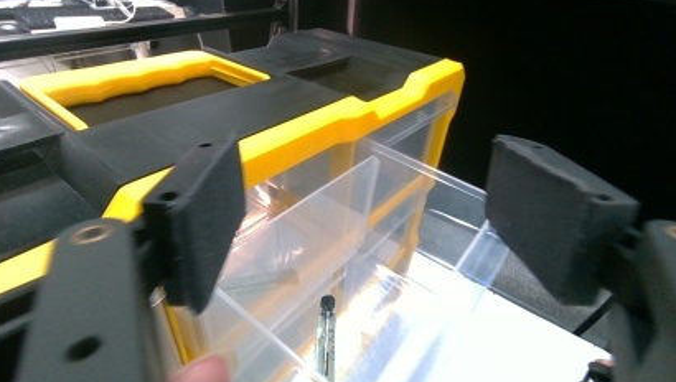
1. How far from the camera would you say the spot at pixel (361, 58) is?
~26.6 centimeters
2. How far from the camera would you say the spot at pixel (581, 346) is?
~44.2 centimeters
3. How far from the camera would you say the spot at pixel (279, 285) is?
~17.5 centimeters
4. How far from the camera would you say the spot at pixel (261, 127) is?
~16.3 centimeters
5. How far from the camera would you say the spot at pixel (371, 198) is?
~21.2 centimeters
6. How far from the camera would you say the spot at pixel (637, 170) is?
~98.4 centimeters
